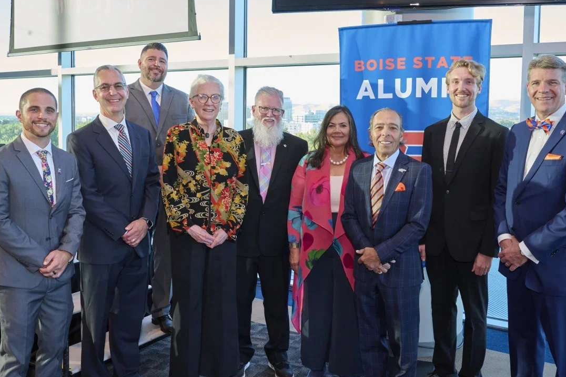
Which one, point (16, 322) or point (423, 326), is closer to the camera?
point (16, 322)

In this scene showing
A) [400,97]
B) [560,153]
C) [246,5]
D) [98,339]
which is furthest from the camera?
[246,5]

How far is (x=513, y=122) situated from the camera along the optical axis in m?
4.03

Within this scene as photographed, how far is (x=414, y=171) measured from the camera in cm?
258

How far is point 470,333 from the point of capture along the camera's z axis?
283 centimetres

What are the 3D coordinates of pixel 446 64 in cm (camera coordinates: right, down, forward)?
(106, -80, 335)

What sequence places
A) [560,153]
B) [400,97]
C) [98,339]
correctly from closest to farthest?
[560,153], [98,339], [400,97]

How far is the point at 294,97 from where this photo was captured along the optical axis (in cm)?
492

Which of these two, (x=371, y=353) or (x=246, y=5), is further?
(x=246, y=5)

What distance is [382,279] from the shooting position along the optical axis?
8.44 feet

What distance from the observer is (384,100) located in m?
3.51

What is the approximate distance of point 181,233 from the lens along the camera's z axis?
275 centimetres

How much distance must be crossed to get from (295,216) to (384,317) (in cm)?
76

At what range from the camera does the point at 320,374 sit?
123 inches

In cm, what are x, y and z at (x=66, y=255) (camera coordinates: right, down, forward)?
(-103, 32, 248)

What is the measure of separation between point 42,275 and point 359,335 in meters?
1.64

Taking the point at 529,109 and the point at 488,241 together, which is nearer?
the point at 488,241

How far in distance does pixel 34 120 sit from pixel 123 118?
56 cm

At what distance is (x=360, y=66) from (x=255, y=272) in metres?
1.60

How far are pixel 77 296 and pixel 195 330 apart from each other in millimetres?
1237

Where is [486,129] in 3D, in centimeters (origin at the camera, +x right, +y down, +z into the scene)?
(109, -32, 275)

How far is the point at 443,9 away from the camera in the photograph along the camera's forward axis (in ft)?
11.5

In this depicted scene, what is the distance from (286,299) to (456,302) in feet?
3.98
